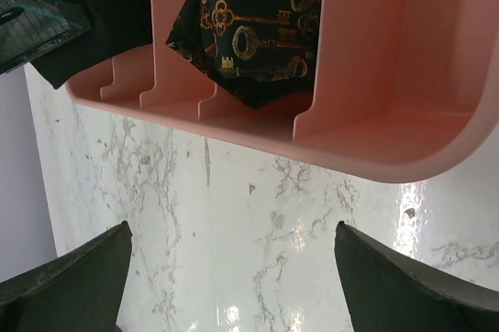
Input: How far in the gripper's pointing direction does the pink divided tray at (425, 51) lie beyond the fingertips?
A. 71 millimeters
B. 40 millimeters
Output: A
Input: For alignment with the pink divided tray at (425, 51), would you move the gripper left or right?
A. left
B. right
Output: B
